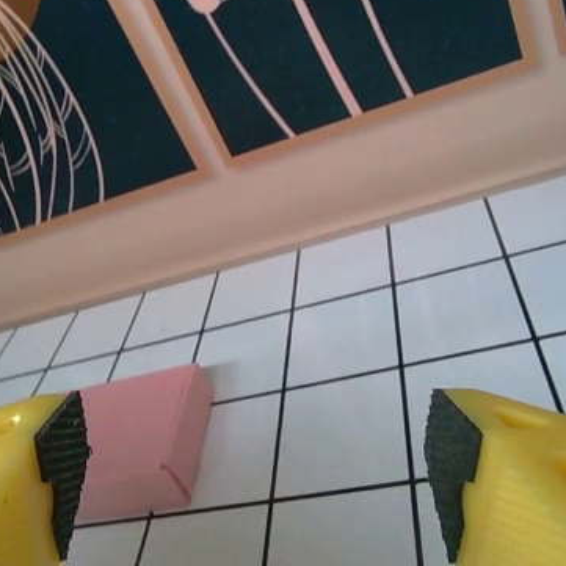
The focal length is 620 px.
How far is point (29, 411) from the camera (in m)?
0.082
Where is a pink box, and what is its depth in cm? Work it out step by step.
Position in the image: (145, 420)
Edges: (144, 513), (147, 375)
Apparent span = sqrt((147 - 144)^2 + (513 - 375)^2) = 138 px
Actual span ≈ 10.8 cm
Distance = focal length * actual span / apparent span = 620 * 10.8 / 138 = 48.5 cm
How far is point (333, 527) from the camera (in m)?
0.395
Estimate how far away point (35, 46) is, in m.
0.650
